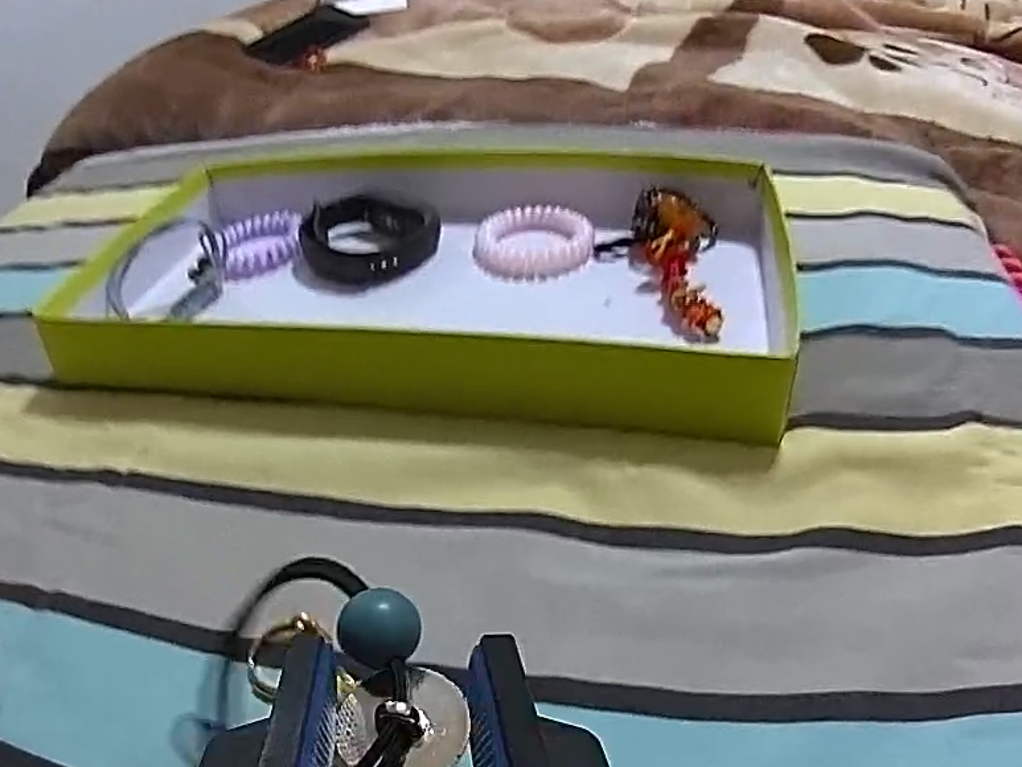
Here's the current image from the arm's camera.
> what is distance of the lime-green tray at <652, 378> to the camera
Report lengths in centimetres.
22.6 centimetres
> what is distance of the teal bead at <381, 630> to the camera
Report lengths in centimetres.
12.7 centimetres
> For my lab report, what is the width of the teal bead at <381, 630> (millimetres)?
13 millimetres
